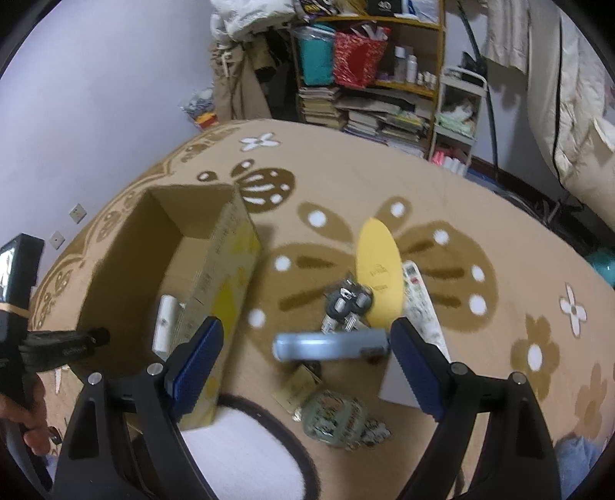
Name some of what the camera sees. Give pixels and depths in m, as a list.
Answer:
- grey-blue bar (330,344): 0.215 m

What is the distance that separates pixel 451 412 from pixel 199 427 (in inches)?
9.21

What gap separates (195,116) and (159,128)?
224 millimetres

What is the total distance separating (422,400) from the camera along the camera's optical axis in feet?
0.219

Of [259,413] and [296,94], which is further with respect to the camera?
[296,94]

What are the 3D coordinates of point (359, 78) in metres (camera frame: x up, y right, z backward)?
(0.727, 0.220, -0.757)

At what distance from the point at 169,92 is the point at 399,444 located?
1581 mm

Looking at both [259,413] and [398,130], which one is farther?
[398,130]

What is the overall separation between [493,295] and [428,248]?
4.38 inches

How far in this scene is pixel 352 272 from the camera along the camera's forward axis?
28.3 centimetres

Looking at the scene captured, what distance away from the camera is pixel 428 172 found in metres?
0.383

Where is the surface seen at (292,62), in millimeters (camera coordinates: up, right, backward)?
(1033, -75, -959)

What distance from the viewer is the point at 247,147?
1.557 ft

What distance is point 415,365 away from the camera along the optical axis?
0.078 metres

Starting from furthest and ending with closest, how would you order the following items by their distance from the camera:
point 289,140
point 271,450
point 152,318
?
point 289,140 → point 152,318 → point 271,450

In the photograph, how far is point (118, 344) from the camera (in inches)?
7.97

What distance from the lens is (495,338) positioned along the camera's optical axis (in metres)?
0.200

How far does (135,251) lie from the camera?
0.791 feet
